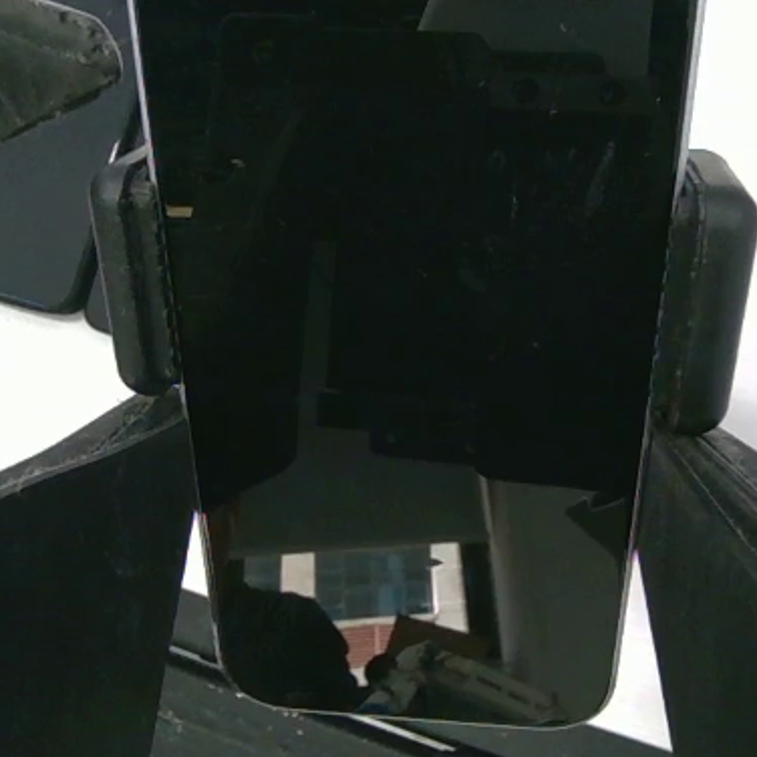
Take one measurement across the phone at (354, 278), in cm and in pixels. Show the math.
Physical span ≈ 6.9 cm
Opposite edges: (164, 278), (665, 278)
Span in the image = 665 - 164 = 501 px
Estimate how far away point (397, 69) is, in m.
0.109
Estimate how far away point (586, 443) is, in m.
0.126
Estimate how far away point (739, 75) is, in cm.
34.5
